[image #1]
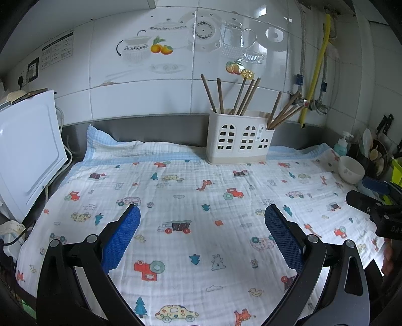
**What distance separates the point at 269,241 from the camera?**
8.6 inches

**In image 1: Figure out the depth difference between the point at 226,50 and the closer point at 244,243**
6.0 inches

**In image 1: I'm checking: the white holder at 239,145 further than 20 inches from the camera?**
No

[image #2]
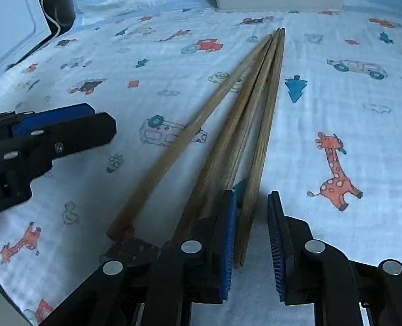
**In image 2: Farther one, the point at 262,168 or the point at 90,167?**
The point at 90,167

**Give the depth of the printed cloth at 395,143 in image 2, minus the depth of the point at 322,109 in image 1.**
-12.8 inches

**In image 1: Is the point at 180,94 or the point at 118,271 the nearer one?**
The point at 118,271

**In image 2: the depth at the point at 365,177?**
4.7 inches

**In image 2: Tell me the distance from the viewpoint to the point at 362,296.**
2.4 inches

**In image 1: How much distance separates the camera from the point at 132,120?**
16.5 inches

